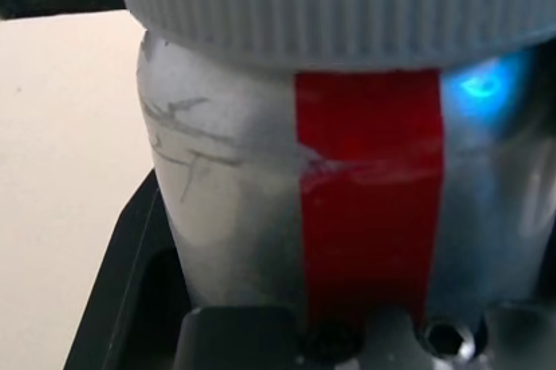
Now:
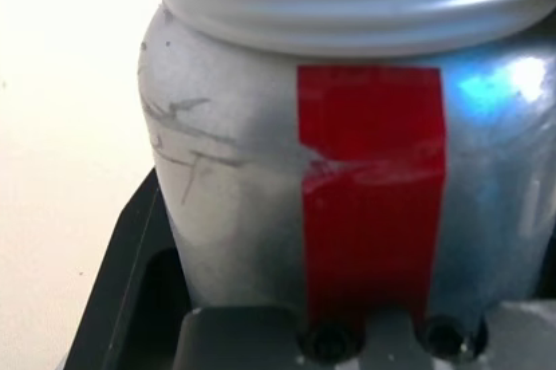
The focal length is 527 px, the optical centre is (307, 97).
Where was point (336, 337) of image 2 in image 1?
on the gripper
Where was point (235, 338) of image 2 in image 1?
on the gripper
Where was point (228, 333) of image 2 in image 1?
on the gripper
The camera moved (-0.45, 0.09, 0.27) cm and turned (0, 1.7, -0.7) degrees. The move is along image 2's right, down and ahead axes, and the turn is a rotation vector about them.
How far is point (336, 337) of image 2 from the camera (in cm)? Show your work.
Match in image 1: it moves with the camera, so can't triangulate
Depth ~ 6.3 cm
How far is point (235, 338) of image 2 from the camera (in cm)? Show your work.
Match in image 1: it moves with the camera, so can't triangulate
Depth ~ 6.0 cm
